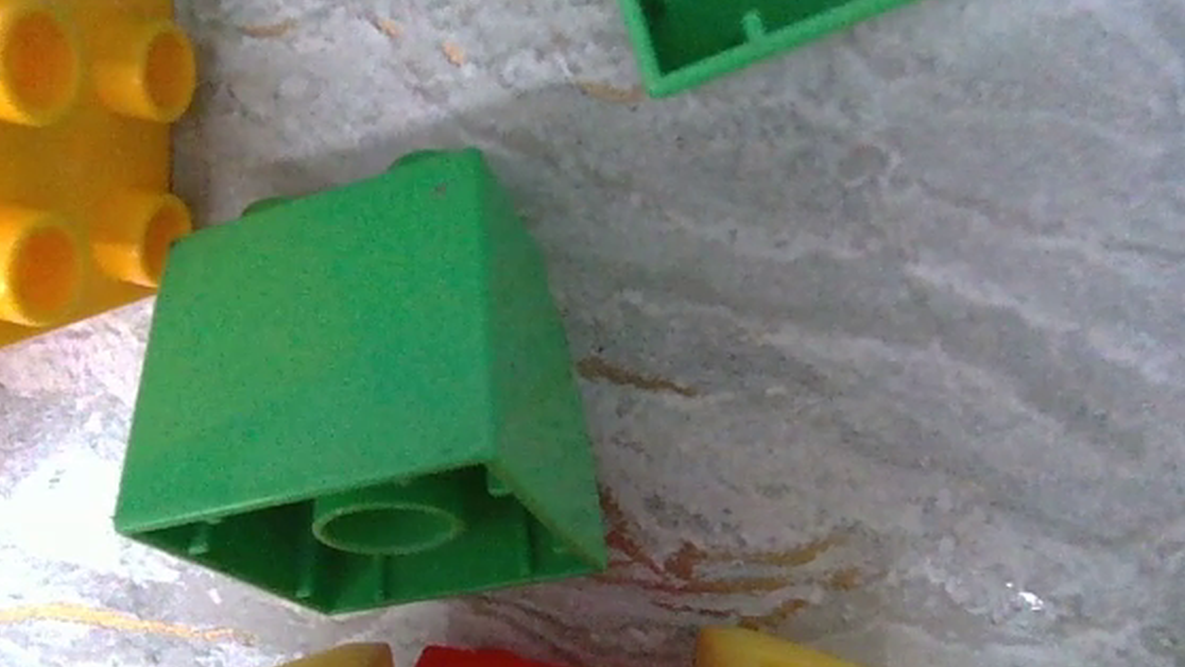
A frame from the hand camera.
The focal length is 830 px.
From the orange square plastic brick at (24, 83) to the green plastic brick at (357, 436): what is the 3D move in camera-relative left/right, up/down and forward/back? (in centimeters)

2.5 right / 2.6 down / 0.1 back

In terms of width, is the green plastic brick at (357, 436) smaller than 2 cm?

No

